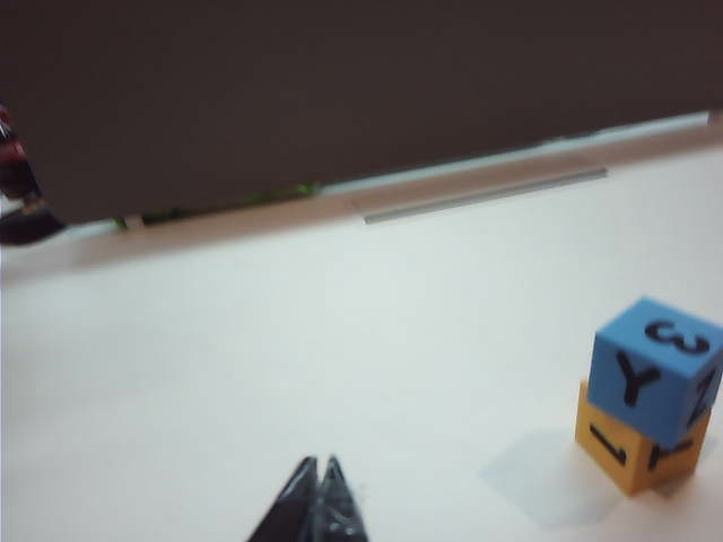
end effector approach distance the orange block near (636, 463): 142 millimeters.
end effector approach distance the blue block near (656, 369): 141 millimeters.
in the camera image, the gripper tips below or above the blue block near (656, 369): Below.
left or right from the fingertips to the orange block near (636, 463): Right.
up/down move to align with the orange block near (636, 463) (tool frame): 159 millimeters down.
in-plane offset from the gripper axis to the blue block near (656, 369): 152 millimeters right, 90 millimeters down.
